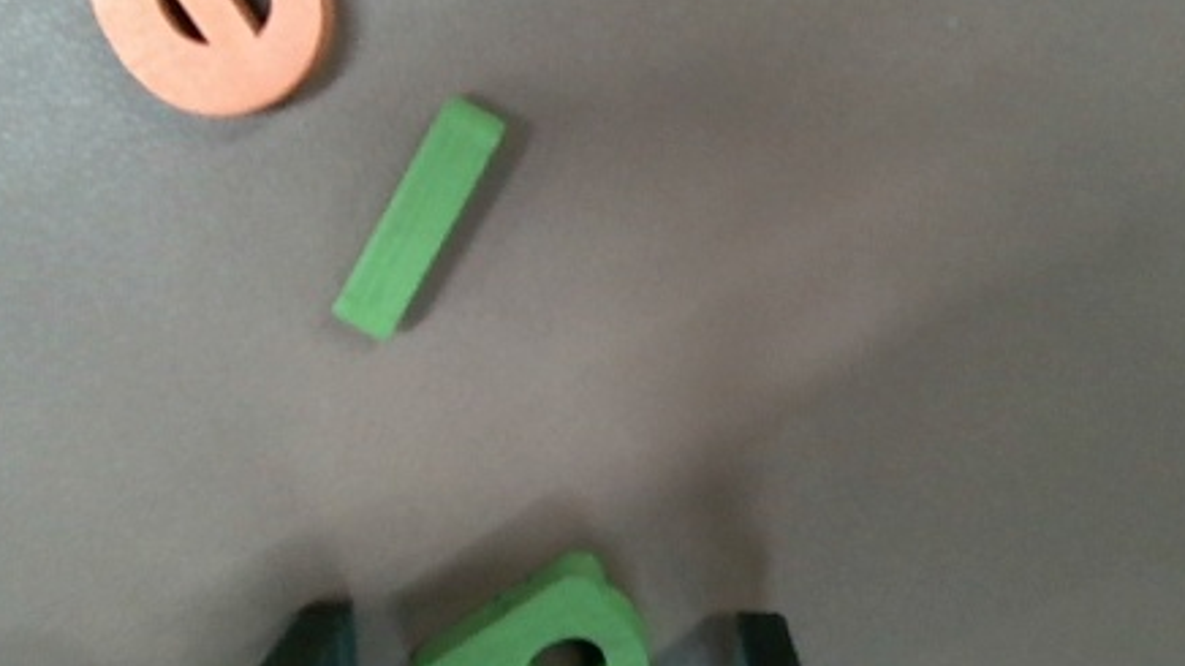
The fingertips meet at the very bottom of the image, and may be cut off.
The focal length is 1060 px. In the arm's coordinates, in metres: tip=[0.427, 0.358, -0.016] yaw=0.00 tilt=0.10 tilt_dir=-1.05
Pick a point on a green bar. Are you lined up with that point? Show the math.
Green bar: pixel (460, 142)
Spot straight below the gripper: (551, 664)
Error right in the picture ≈ -0.010 m
Error up in the picture ≈ 0.082 m
Picture right, in the arm's axes = (cos(yaw), sin(yaw)) = (cos(0.00), sin(0.00)) = (1.000, 0.000)
Picture up, in the arm's axes = (-sin(yaw), cos(yaw)) = (0.000, 1.000)
Move = error right × picture right + error up × picture up = -0.010 × (1.000, 0.000) + 0.082 × (0.000, 1.000) = (-0.010, 0.082) m
Goal = tip + move = (0.427, 0.358) + (-0.010, 0.082) = (0.417, 0.440) m
Distance to move = √((-0.010)² + 0.082²) = 0.083 m
Lined up (within 0.02 m)? 0.083 ≥ 0.02, so no
